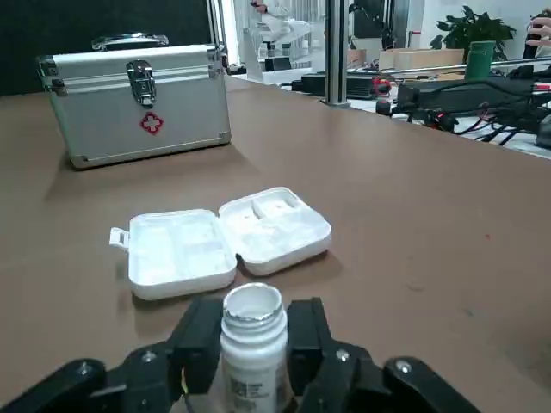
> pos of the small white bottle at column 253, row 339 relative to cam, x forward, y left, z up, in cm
(12.0, 0.9, -4.7)
